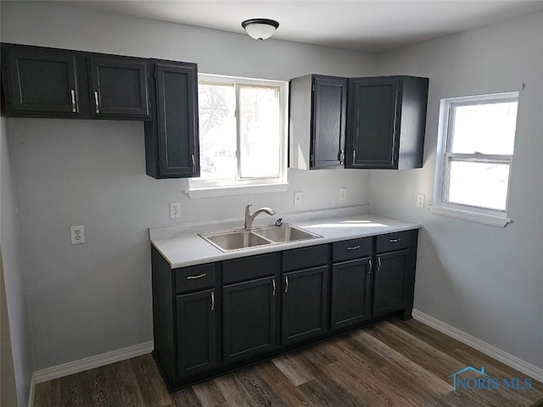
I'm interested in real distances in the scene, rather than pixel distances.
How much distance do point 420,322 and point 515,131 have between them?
179 cm

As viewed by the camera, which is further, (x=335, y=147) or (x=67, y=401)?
(x=335, y=147)

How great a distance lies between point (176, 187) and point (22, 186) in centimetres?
97

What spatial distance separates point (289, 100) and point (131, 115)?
140 centimetres

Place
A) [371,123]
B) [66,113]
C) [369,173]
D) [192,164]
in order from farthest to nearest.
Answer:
[369,173] → [371,123] → [192,164] → [66,113]

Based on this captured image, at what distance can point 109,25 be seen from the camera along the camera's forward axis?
2486 millimetres

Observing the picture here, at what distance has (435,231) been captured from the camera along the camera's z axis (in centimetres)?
326

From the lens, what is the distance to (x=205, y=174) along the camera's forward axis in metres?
3.04

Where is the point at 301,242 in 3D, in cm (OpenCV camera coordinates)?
(22, 29, 274)

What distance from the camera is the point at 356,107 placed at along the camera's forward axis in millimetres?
3180

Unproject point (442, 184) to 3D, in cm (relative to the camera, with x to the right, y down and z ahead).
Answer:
(146, -16, 325)

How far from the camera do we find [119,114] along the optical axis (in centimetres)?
234

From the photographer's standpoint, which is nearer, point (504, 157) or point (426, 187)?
point (504, 157)

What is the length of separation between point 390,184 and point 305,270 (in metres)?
1.41

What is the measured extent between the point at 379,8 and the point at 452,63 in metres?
0.98

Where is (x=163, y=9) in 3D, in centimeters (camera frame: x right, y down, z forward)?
(-69, -124, 242)

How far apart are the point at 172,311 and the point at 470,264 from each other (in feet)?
7.55

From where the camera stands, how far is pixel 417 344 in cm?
303

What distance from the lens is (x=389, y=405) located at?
7.68ft

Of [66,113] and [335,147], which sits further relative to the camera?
[335,147]

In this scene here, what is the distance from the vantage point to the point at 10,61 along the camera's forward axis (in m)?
2.02

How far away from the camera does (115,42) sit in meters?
2.52

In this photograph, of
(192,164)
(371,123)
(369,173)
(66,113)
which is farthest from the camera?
(369,173)
